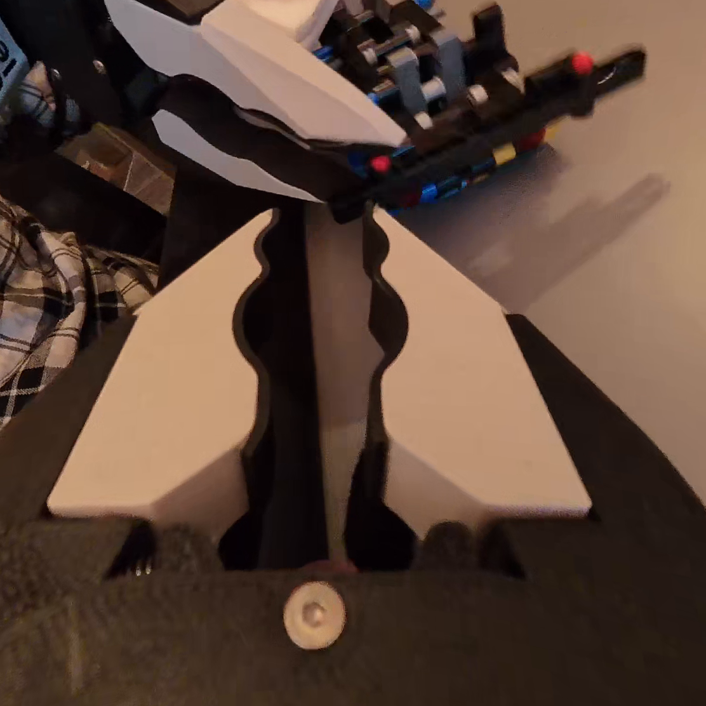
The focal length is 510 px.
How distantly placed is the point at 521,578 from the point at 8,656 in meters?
0.052

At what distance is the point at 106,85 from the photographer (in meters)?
0.173

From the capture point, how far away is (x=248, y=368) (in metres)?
0.082

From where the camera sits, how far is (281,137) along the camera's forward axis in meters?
0.174

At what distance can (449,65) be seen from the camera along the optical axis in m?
0.151

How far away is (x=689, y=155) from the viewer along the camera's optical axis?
6.41 inches

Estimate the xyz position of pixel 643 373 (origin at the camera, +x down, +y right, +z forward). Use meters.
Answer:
(0.003, 0.079, 0.150)

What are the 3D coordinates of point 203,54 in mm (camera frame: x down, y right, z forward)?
(-87, -44, 133)

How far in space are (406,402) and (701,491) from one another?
0.096 metres

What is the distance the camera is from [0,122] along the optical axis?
0.297 metres

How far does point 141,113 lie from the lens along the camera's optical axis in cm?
18.4

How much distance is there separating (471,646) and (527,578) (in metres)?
0.013

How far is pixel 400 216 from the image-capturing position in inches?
8.85

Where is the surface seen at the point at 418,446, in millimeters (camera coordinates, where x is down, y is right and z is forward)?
(12, 9, 74)

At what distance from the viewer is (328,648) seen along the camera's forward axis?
0.175ft

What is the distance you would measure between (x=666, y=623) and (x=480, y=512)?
0.020 m
